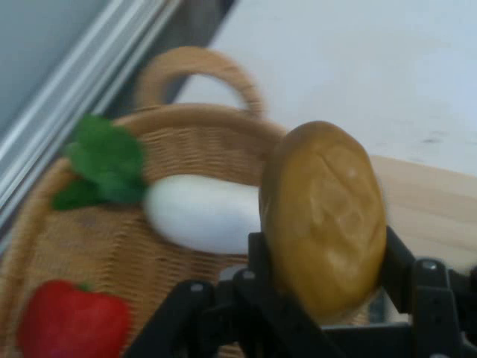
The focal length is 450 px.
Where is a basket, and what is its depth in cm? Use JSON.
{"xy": [89, 253], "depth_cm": 39.7}
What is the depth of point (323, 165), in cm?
15.8
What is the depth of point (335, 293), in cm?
14.6
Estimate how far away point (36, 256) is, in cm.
37.4
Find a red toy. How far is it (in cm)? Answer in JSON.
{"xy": [71, 324], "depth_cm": 32.9}
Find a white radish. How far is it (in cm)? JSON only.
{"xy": [200, 212], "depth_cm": 36.0}
